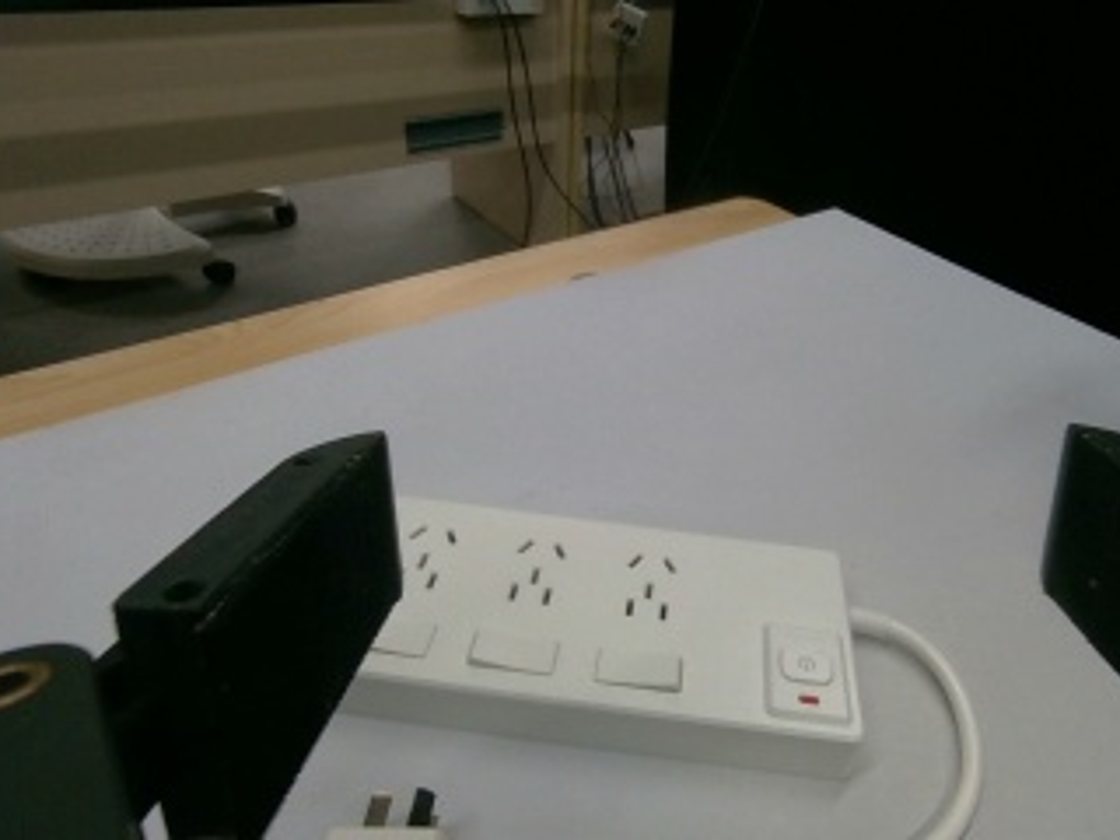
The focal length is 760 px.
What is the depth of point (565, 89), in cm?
154.3
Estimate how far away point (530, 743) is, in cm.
26.3
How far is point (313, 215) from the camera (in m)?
1.94
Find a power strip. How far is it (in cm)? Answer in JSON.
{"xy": [596, 635], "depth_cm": 27.2}
